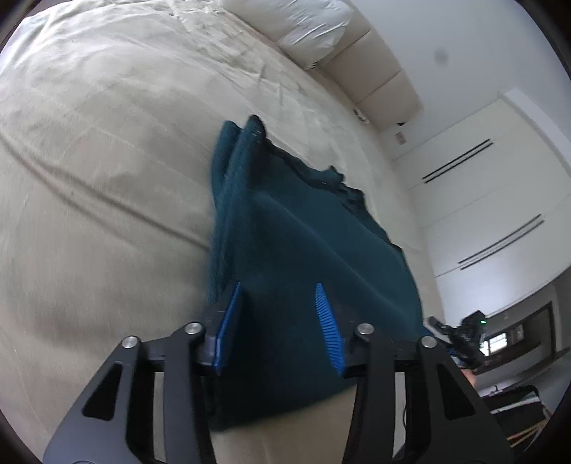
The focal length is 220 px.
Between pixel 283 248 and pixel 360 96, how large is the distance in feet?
6.39

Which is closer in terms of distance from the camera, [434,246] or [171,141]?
[171,141]

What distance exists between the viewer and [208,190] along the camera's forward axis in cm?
16.5

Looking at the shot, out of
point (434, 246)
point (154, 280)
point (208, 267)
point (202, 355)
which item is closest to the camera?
point (202, 355)

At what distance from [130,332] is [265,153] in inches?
7.81

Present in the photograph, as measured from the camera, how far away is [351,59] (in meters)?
1.25

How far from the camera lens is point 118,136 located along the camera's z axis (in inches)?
4.50

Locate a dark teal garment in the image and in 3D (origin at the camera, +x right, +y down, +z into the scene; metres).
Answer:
(303, 242), at (0.021, 0.008, 0.188)

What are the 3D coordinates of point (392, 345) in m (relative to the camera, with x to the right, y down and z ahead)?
(0.040, 0.040, 0.064)

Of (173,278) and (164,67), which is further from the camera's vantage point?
(164,67)

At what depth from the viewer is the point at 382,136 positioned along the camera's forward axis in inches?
81.54

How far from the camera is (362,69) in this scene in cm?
131.9

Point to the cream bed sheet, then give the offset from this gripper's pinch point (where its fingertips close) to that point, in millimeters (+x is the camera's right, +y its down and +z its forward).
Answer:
[107,178], offset (-104, -68, -28)

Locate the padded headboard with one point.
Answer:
(374, 71)

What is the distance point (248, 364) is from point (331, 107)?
34.69 inches

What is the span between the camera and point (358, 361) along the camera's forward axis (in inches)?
2.42

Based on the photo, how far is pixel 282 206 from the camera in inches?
7.59

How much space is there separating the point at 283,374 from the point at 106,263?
0.13 metres

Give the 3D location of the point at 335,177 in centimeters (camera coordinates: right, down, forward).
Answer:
(9.0, -8.8, 33.4)

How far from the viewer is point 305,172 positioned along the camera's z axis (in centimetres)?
26.8
